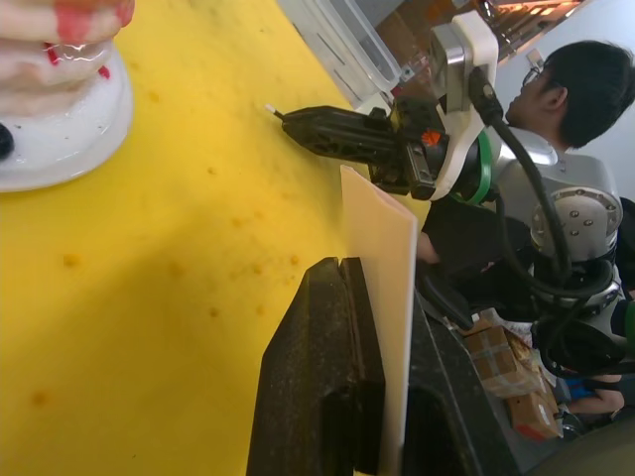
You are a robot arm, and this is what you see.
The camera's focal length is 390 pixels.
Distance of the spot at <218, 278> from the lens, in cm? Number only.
14.6

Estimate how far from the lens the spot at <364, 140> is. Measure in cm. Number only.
22.8

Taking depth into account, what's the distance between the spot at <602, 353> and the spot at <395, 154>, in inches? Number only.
8.3

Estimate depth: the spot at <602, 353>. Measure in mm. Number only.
280

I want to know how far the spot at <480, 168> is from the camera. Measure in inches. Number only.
9.9

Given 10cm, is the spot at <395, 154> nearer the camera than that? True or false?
False

